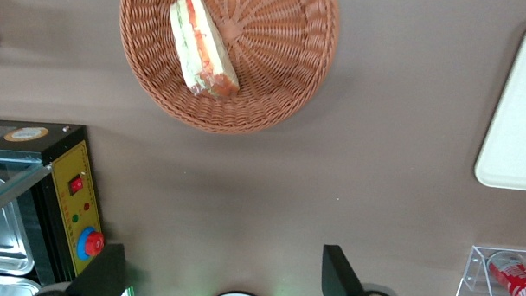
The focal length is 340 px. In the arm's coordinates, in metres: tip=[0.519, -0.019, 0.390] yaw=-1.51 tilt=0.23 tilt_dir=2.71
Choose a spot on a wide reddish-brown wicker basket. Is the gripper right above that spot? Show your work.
Wide reddish-brown wicker basket: at (275, 76)
Spot straight below the gripper: (269, 87)
Error right in the picture ≈ 0.009 m
Error up in the picture ≈ 0.017 m
Picture right, in the arm's axes = (cos(yaw), sin(yaw)) = (cos(-1.51), sin(-1.51)) = (0.061, -0.998)
Picture up, in the arm's axes = (-sin(yaw), cos(yaw)) = (0.998, 0.061)
Move = error right * picture right + error up * picture up = 0.009 * (0.061, -0.998) + 0.017 * (0.998, 0.061) = (0.018, -0.008) m
New position = tip + move = (0.519, -0.019) + (0.018, -0.008) = (0.537, -0.027) m
Distance to move = sqrt(0.018^2 + (-0.008)^2) = 0.01970 m
Lined up (within 0.02 m)? 0.01970 < 0.02, so yes
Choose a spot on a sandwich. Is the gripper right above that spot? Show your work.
Sandwich: at (202, 47)
Spot straight below the gripper: (269, 87)
Error right in the picture ≈ -0.079 m
Error up in the picture ≈ 0.068 m
Picture right, in the arm's axes = (cos(yaw), sin(yaw)) = (cos(-1.51), sin(-1.51)) = (0.061, -0.998)
Picture up, in the arm's axes = (-sin(yaw), cos(yaw)) = (0.998, 0.061)
Move = error right * picture right + error up * picture up = -0.079 * (0.061, -0.998) + 0.068 * (0.998, 0.061) = (0.063, 0.083) m
New position = tip + move = (0.519, -0.019) + (0.063, 0.083) = (0.582, 0.064) m
Distance to move = sqrt(0.063^2 + 0.083^2) = 0.104 m
Lined up (within 0.02 m)? 0.104 >= 0.02, so no
